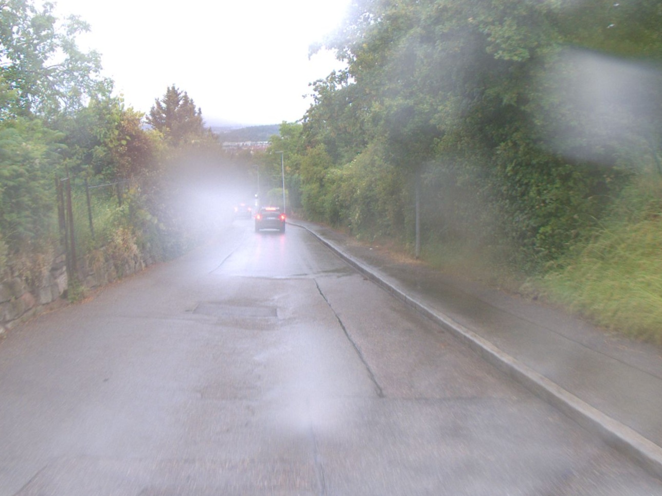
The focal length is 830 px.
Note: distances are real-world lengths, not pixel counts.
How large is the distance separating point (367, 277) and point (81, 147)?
7903 millimetres

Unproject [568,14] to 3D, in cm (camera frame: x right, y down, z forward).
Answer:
(362, -340, 1264)

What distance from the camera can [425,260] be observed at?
1979 cm

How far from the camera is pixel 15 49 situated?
20.3 meters

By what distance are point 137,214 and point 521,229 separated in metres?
10.3

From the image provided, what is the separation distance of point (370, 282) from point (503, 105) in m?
4.91

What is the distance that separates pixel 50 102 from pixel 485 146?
14.3 meters

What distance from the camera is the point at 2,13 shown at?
747 inches

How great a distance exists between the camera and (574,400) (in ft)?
21.0

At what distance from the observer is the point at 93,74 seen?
67.4 ft

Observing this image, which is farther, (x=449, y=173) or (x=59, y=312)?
(x=449, y=173)

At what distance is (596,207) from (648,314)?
15.4ft

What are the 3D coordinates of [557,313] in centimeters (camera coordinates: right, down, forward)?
(284, 78, 1052)

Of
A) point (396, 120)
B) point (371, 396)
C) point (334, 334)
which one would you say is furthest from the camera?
point (396, 120)

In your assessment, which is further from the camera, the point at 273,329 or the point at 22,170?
the point at 22,170

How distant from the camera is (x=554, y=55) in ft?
35.4

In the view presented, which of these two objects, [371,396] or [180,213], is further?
[180,213]

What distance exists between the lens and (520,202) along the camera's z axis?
14112 mm

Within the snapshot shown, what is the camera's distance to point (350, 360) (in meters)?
8.38

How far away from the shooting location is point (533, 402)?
6.68 m

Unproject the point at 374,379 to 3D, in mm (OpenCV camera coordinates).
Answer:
(395, 1130, 7541)

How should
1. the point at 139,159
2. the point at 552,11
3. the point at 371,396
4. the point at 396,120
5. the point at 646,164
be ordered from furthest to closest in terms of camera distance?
the point at 139,159
the point at 396,120
the point at 552,11
the point at 646,164
the point at 371,396

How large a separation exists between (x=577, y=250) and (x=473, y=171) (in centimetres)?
413
